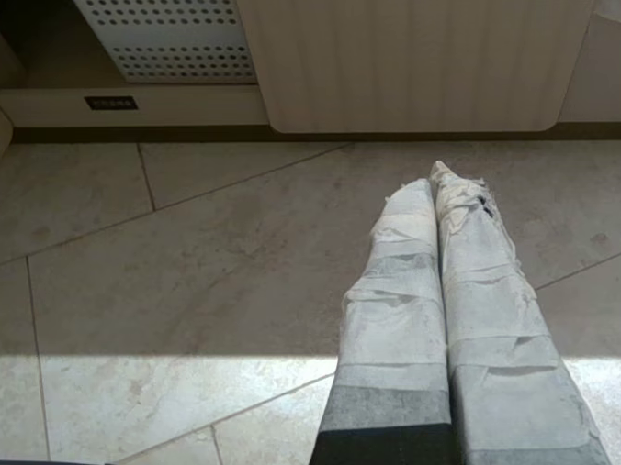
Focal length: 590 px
* **distance from camera to pixel (110, 35):** 0.869 m
* **range to pixel (274, 431):** 0.715 m
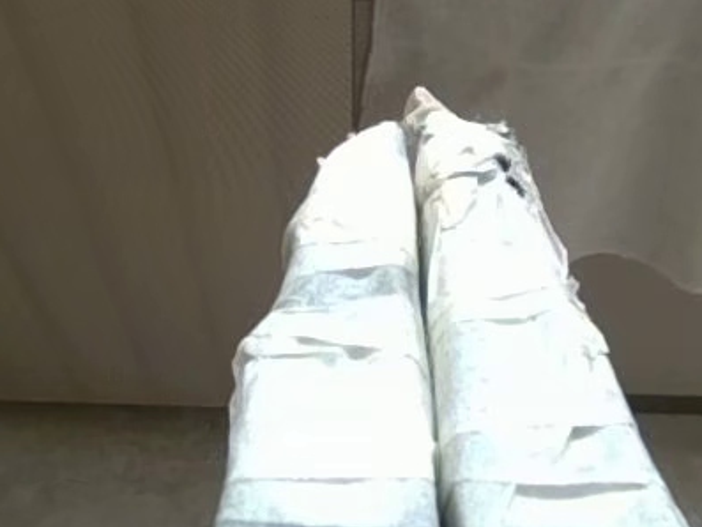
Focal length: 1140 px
* **distance from camera to pixel (481, 45):** 0.415 m
* **range to pixel (602, 15):** 0.405 m
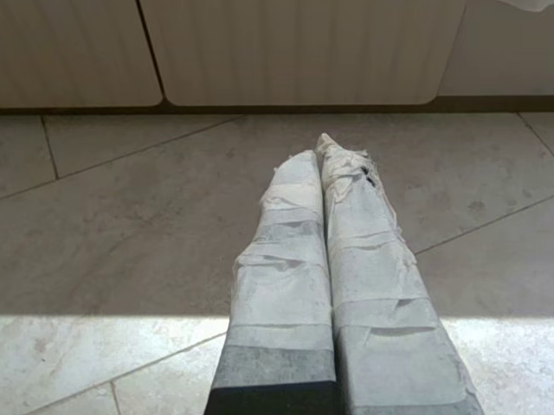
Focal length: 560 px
* **distance from camera to pixel (28, 243):** 0.818 m
* **range to pixel (137, 90):** 0.854 m
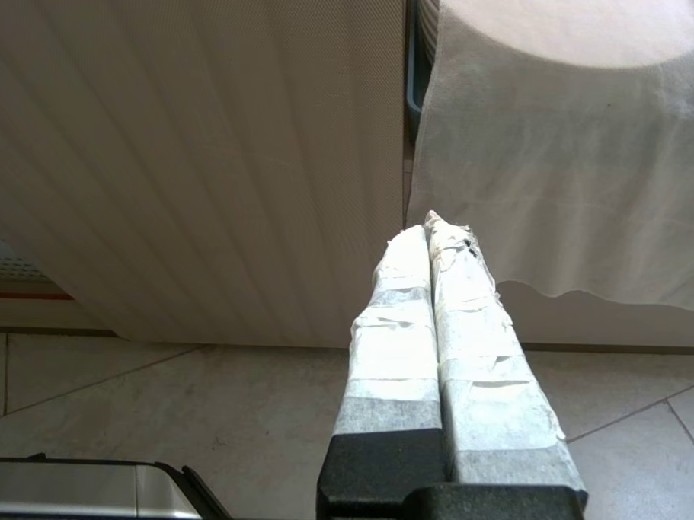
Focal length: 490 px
* **distance from camera to pixel (23, 58):** 0.325 m
* **range to pixel (260, 173):** 0.399 m
